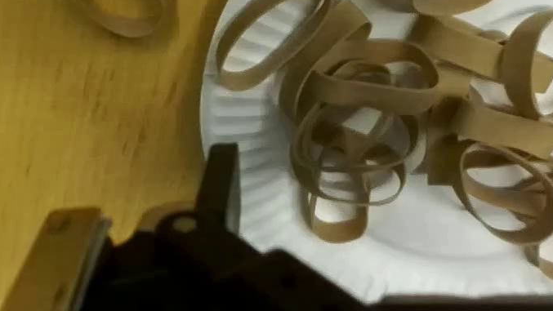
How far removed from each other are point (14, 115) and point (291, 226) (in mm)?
140

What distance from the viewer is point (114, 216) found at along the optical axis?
1.008 ft

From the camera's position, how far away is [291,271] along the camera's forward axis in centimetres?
9.5

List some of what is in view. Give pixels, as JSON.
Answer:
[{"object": "bands", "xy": [506, 128]}]

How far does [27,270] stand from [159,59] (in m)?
0.17

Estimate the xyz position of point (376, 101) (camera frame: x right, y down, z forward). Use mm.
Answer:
(40, -22, 237)

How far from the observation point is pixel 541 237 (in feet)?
0.83

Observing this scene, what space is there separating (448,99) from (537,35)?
0.04m

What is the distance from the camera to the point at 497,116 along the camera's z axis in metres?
0.23

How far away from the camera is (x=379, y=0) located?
0.753ft

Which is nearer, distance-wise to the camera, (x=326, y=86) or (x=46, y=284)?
(x=46, y=284)

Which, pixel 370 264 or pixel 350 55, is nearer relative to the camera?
pixel 350 55

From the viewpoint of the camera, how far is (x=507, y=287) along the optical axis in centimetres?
29.1

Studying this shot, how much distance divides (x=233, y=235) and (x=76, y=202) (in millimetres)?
214

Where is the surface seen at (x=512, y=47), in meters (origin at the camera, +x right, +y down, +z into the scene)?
(0.088, -0.040, 0.218)

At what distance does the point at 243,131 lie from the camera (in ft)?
0.85

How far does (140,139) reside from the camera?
0.28 m

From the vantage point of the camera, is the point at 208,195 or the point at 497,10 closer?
the point at 208,195
